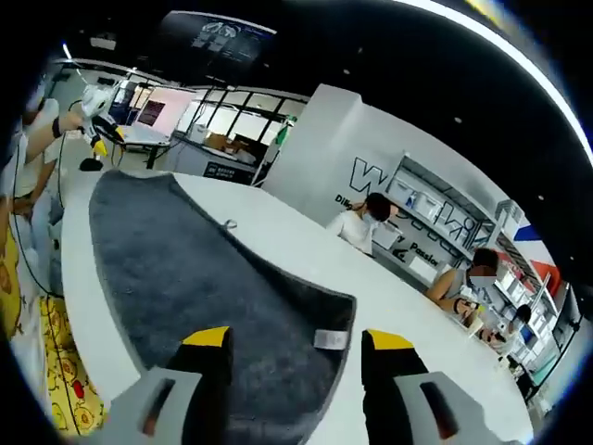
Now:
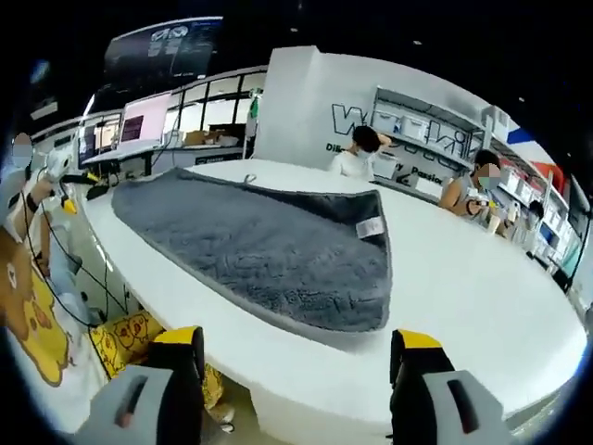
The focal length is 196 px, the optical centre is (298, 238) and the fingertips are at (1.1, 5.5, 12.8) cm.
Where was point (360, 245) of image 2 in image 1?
[312, 358]
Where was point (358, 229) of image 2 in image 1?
[317, 337]
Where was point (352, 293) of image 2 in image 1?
[268, 425]
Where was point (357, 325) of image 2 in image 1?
out of view
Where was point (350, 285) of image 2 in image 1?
[273, 413]
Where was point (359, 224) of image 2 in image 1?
[320, 332]
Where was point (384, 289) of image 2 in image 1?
[309, 425]
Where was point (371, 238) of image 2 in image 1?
[327, 351]
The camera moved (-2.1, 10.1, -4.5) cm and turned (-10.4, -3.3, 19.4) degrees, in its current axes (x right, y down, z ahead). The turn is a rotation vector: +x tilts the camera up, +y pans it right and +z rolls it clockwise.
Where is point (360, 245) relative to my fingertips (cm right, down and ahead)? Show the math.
In image 1: (312, 358)
Lens distortion: too large to triangulate
Estimated depth ≈ 32.6 cm
Right of the camera ≈ 10.8 cm
Down from the camera ≈ 1.1 cm
From the fingertips = (right, down, depth) − fingertips = (10.8, 1.1, 32.6) − (1.1, 5.5, 12.8) = (9.7, -4.4, 19.8) cm
Between the fingers? no
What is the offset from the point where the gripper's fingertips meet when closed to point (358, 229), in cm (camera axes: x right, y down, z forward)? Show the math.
In image 1: (317, 337)
Lens distortion: too large to triangulate
Estimated depth ≈ 35.8 cm
Right of the camera ≈ 11.3 cm
Down from the camera ≈ -1.7 cm
From the fingertips = (right, down, depth) − fingertips = (11.3, -1.7, 35.8) − (1.1, 5.5, 12.8) = (10.2, -7.2, 23.0) cm
Between the fingers? no
